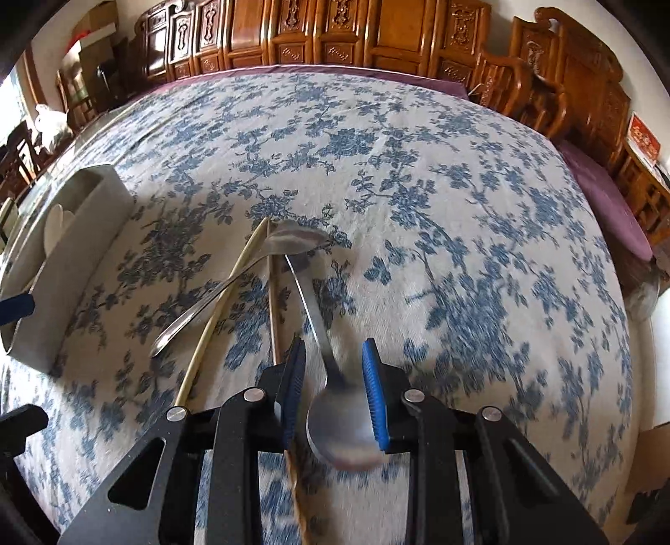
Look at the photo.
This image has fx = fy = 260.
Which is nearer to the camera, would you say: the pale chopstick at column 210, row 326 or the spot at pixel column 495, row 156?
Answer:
the pale chopstick at column 210, row 326
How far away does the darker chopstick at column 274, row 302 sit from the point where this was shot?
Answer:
14.9 centimetres
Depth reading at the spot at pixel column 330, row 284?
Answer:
15.6 centimetres
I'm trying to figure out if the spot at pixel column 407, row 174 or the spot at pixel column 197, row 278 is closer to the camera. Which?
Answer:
the spot at pixel column 197, row 278
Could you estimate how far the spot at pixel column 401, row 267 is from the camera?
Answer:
16.3 centimetres
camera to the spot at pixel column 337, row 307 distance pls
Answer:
14.9 centimetres
